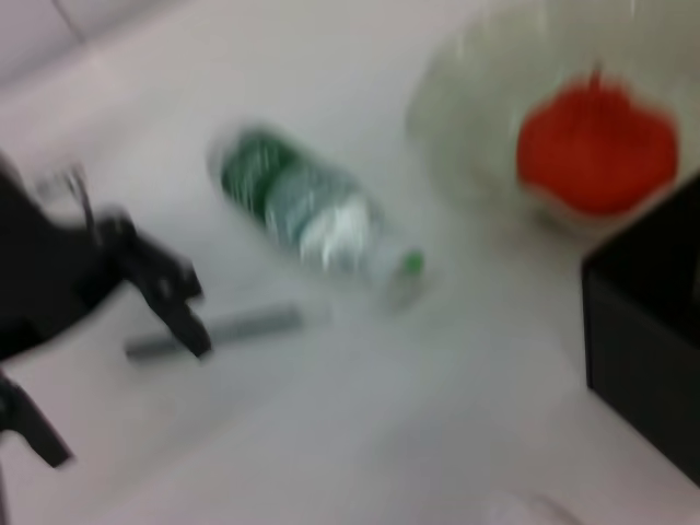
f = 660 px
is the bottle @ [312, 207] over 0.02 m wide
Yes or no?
Yes.
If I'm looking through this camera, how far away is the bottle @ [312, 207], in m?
0.387 m.
